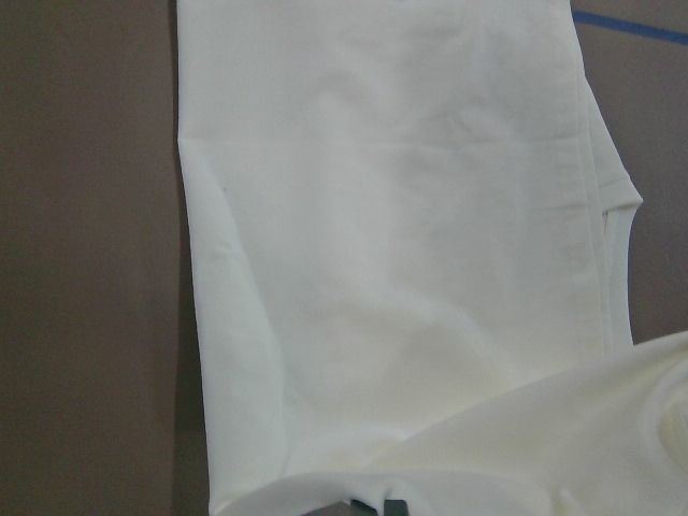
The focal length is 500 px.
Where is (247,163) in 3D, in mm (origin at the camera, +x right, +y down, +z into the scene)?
(-60, -60, 311)

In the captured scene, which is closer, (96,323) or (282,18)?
(96,323)

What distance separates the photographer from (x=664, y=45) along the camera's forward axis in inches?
16.69

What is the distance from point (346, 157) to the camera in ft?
1.076

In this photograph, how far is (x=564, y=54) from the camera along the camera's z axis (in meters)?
0.389

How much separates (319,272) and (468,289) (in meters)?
0.106

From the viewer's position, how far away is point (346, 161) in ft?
1.075

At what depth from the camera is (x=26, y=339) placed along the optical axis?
0.271 meters

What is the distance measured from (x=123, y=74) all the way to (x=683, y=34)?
455mm

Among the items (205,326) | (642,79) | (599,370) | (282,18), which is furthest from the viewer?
(642,79)

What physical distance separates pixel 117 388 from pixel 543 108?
13.71 inches

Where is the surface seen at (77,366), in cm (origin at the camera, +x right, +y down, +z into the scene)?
(-14.8, 5.8, 27.7)

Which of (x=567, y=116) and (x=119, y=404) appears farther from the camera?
(x=567, y=116)

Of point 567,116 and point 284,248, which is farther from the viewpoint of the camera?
point 567,116

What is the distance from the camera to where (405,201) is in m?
0.338

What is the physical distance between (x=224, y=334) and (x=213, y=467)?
7.1 cm

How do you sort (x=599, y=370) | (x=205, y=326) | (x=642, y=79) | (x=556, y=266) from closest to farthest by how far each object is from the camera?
(x=599, y=370)
(x=205, y=326)
(x=556, y=266)
(x=642, y=79)

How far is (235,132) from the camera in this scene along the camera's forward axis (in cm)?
31.0

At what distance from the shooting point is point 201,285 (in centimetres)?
29.4

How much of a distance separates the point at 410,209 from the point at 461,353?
10.2 cm

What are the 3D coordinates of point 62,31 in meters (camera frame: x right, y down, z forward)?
(-0.163, -0.132, 0.287)

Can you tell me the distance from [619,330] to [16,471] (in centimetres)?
40.5

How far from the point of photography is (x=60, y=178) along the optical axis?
0.282 m
